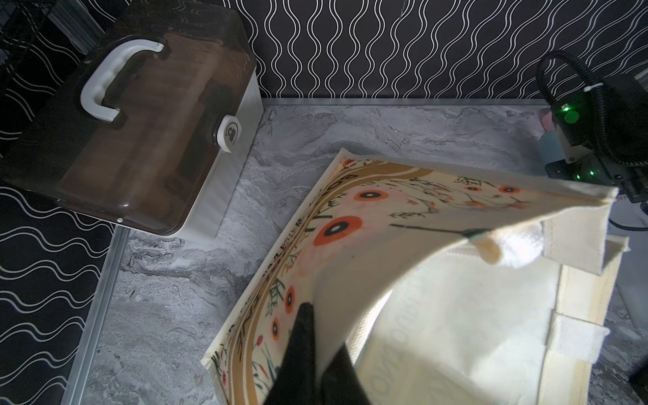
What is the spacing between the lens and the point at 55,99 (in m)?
0.283

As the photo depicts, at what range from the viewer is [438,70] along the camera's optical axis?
0.515 m

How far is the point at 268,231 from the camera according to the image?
44.3 cm

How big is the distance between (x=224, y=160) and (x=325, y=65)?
0.988 ft

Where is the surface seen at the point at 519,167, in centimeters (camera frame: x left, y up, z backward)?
(-44.9, 5.0, -50.6)

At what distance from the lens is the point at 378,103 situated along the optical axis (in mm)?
565

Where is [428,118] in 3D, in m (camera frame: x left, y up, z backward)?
(-0.264, 0.166, -0.547)

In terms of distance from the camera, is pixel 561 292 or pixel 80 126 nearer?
pixel 561 292

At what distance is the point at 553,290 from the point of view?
21.7 cm

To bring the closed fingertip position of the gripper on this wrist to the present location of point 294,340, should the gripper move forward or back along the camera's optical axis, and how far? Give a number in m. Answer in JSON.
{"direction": "back", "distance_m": 0.020}

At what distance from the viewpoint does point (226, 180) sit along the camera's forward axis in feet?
1.361

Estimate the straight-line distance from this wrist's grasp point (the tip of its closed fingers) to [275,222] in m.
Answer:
0.366

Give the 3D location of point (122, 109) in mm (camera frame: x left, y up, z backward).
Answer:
(247, 95, -283)

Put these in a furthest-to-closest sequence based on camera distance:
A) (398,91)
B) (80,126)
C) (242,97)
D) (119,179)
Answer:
1. (398,91)
2. (242,97)
3. (80,126)
4. (119,179)

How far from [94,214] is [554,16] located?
2.648 ft

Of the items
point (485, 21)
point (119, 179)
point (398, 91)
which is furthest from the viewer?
point (398, 91)

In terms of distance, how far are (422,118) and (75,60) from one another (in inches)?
27.91

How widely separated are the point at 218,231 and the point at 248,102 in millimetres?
237

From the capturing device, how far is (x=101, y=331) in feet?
1.247

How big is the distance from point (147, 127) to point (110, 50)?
0.142 metres

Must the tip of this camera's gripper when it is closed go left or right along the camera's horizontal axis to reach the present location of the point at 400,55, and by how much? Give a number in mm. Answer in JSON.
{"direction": "right", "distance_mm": 172}

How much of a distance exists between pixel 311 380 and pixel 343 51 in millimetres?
527

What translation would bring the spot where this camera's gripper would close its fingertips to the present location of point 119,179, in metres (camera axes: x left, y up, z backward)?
(0.221, 0.063, -0.155)

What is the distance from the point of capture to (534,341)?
0.222 meters

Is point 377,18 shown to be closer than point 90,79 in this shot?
No

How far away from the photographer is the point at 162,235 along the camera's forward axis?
0.304m

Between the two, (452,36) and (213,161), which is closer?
(213,161)
